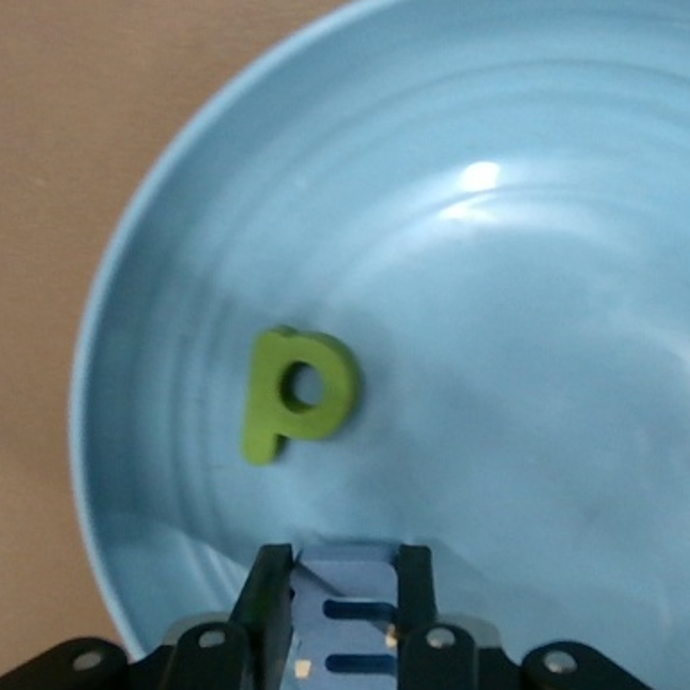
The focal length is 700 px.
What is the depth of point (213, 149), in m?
0.13
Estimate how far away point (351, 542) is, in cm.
16.8
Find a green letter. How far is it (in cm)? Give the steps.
Location: (279, 415)
Edge pixels: (249, 393), (352, 405)
Size in pixels = √((352 - 249)² + (405 - 393)²) = 104 px
Actual size ≈ 2.4 cm
Depth = focal length × actual size / size in pixels = 700 × 2.4 / 104 = 16.2 cm
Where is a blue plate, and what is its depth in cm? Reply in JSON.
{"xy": [614, 208], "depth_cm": 14.4}
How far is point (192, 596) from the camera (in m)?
0.17
